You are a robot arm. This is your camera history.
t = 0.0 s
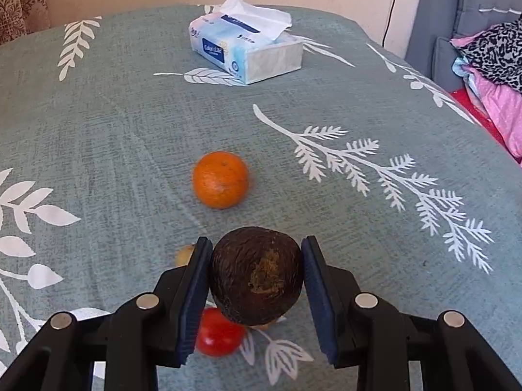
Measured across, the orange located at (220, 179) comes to 3.9cm.
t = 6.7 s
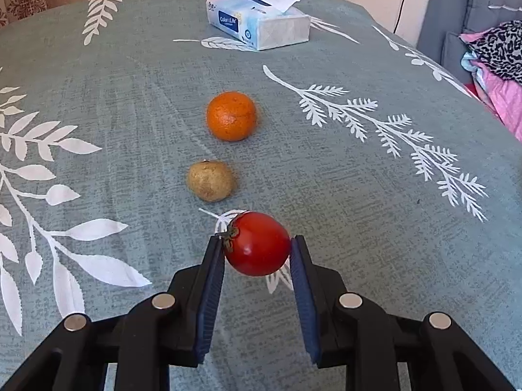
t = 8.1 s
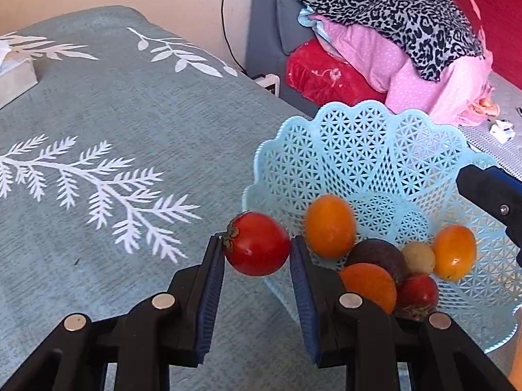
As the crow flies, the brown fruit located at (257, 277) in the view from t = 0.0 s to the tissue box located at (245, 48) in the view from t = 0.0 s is 25.9cm.
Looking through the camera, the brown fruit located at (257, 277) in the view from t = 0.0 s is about 10.4cm away.
